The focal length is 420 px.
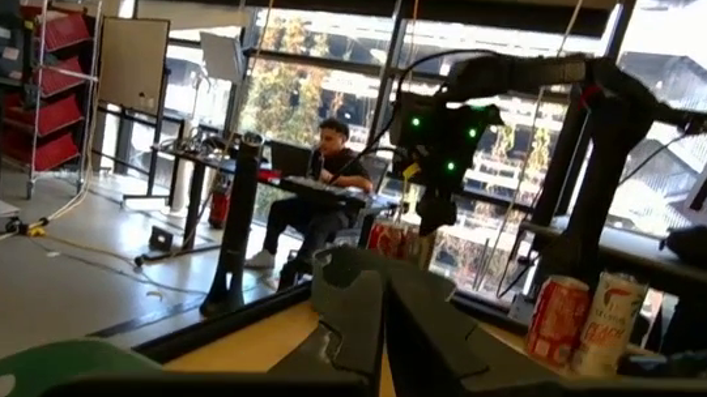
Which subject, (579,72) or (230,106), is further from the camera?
(230,106)

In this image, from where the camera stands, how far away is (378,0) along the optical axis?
346.8 centimetres

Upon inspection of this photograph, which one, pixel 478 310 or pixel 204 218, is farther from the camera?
pixel 204 218

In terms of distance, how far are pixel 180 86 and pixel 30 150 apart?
1.382 meters

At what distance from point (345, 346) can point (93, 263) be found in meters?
3.044

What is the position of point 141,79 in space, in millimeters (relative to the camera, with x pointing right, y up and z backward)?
(-1782, 1004, -3500)

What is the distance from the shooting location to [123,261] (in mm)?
2713

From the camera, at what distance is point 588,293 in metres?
0.646

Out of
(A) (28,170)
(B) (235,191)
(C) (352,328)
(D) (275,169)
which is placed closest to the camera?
(C) (352,328)

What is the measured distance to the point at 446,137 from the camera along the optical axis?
61.7 centimetres

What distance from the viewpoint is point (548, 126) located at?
3.085 metres

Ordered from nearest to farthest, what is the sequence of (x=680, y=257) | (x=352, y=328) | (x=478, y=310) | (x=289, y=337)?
(x=352, y=328), (x=289, y=337), (x=478, y=310), (x=680, y=257)

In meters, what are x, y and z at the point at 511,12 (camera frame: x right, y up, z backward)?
(1.126, 1.329, -3.126)

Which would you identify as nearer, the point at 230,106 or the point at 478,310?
the point at 478,310

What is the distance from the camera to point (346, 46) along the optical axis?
357.0 centimetres

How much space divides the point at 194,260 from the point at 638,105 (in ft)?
9.636

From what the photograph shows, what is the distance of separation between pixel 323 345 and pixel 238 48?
3785 millimetres

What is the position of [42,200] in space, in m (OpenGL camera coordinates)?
(-2.681, -0.015, -3.488)

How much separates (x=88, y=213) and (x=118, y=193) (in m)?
0.613

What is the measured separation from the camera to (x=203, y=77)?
3855 millimetres

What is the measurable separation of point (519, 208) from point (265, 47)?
2.542 meters

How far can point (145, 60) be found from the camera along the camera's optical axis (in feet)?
11.427

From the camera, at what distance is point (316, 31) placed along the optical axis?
365.1cm
